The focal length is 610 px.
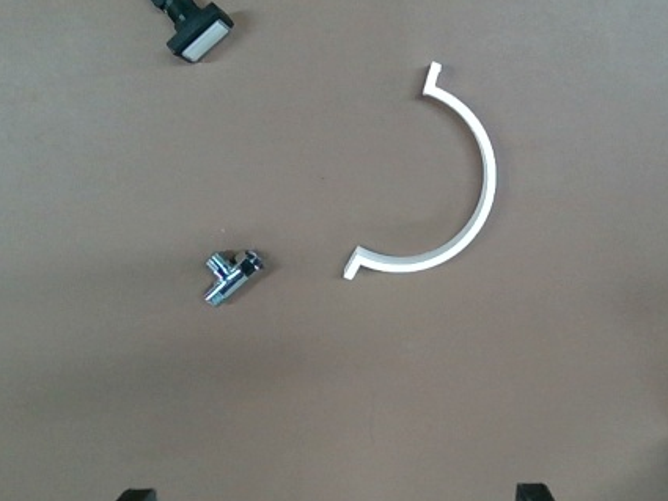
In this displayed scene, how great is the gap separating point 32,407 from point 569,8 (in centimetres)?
60.3

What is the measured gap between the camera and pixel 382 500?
23.17 inches

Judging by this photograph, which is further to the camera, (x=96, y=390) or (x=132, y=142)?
(x=96, y=390)

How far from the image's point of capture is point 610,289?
0.529m

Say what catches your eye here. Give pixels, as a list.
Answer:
- white half-ring [489, 176]

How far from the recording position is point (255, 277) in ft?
1.816

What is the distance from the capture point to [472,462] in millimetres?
573

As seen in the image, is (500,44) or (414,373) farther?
(414,373)

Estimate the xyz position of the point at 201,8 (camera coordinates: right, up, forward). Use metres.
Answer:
(-0.106, 0.197, 0.510)

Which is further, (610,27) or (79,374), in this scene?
(79,374)

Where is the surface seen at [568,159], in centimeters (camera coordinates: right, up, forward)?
(20.1, 7.8, 51.0)

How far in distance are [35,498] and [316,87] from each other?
19.19 inches

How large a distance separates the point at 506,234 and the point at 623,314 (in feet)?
0.433

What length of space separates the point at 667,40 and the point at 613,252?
0.181m

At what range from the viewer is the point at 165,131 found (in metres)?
0.534

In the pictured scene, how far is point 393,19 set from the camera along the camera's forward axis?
500mm

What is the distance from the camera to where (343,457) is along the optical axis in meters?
0.583

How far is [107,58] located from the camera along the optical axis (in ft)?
1.726
